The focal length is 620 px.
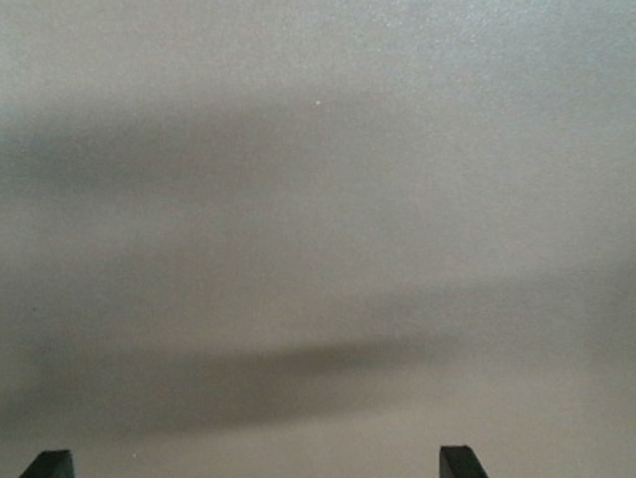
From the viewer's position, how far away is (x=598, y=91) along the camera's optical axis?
0.669ft

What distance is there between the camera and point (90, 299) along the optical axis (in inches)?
8.68

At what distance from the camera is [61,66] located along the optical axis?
0.198m

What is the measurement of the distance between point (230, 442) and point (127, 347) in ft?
0.178

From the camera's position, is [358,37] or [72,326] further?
[72,326]

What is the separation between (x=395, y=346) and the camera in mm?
227

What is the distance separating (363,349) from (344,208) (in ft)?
0.175

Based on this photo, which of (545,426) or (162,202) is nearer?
(162,202)

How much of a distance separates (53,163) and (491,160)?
148 millimetres

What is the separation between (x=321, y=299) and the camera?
8.73 inches

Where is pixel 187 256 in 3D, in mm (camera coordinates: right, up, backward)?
(-46, -6, -216)

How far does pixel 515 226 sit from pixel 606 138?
0.041 m

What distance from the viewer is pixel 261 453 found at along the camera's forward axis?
239mm

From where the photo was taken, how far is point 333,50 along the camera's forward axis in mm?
198

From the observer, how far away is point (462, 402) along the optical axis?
0.234m

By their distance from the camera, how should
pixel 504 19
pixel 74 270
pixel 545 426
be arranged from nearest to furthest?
pixel 504 19 → pixel 74 270 → pixel 545 426

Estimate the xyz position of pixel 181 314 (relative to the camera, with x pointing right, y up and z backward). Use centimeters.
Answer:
(-4.9, -2.7, -22.2)

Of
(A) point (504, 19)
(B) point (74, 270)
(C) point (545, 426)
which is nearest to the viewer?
(A) point (504, 19)

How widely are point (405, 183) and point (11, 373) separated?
0.161 m

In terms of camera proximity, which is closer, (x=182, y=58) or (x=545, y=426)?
(x=182, y=58)

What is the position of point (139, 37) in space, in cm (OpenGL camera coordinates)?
(-5.7, 6.5, -19.6)

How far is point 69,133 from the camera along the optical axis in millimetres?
204

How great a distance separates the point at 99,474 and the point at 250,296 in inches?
3.80
